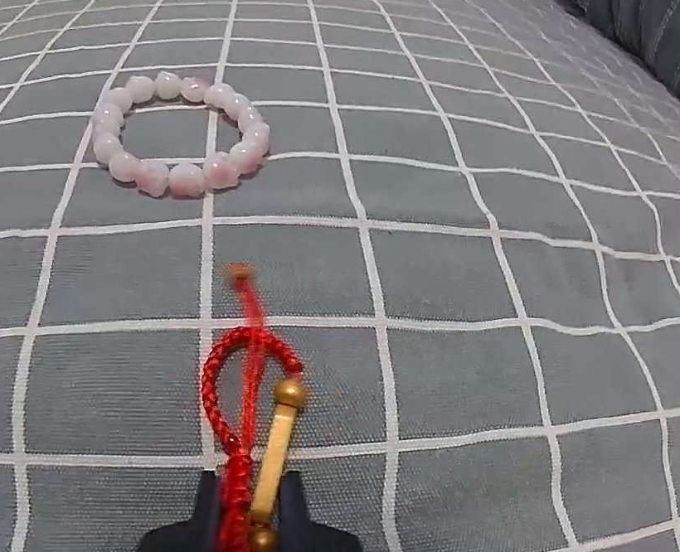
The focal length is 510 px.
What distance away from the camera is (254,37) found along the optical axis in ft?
0.848

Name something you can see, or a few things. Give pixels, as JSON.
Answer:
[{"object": "red cord bracelet", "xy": [242, 370]}, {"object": "pink bead bracelet", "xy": [179, 135]}]

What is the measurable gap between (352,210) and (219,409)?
83 millimetres

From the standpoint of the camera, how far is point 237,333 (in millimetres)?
132

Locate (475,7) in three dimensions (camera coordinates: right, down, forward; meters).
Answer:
(0.126, -0.239, 0.397)

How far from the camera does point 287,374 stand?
13.0 cm

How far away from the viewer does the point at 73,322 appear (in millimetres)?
126

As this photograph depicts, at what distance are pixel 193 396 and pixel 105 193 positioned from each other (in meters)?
0.082

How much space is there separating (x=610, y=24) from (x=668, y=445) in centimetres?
52.5

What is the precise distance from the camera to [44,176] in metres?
0.160

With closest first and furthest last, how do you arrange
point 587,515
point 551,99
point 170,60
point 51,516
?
point 51,516, point 587,515, point 170,60, point 551,99

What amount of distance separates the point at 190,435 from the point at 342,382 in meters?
0.042

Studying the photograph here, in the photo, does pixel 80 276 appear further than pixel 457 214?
No

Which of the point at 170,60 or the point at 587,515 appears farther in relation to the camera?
the point at 170,60

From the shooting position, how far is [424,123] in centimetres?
21.8

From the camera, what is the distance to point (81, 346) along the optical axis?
4.80 inches

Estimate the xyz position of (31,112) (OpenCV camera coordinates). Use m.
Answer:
(-0.129, -0.078, 0.186)

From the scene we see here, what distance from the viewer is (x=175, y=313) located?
134 mm
